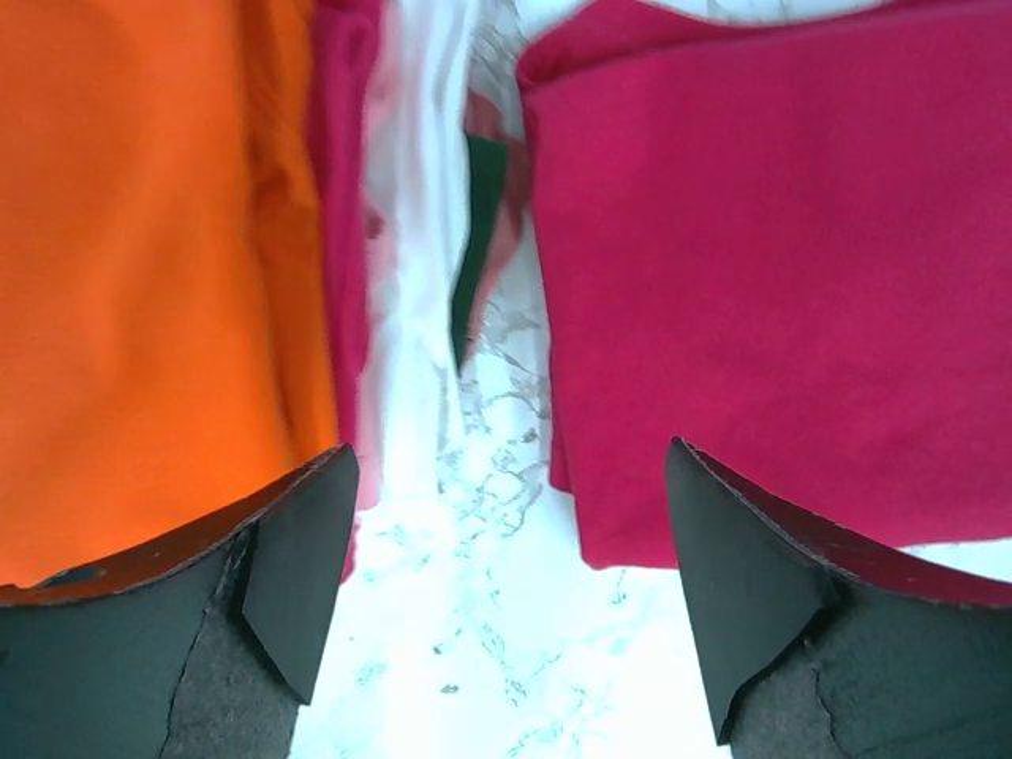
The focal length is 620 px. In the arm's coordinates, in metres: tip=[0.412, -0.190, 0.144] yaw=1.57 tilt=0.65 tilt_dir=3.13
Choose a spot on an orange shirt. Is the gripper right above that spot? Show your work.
Orange shirt: pixel (166, 386)
Going straight down, the gripper lands at: (509, 357)
Gap right in the image ≈ -0.091 m
Gap up in the image ≈ 0.015 m (measured in the arm's xy plane; from this camera angle, the point appears below the landing spot)
Image right, in the arm's axes = (cos(yaw), sin(yaw)) = (cos(1.57), sin(1.57)) = (0.001, 1.000)
Image up, in the arm's axes = (-sin(yaw), cos(yaw)) = (-1.000, 0.001)
Move = gap right × image right + gap up × image up = -0.091 × (0.001, 1.000) + 0.015 × (-1.000, 0.001) = (-0.015, -0.091) m
Target = tip + move = (0.412, -0.190) + (-0.015, -0.091) = (0.397, -0.281) m
Length of the move = √((-0.015)² + (-0.091)²) = 0.092 m
Lined up (within 0.02 m)? 0.092 ≥ 0.02, so no
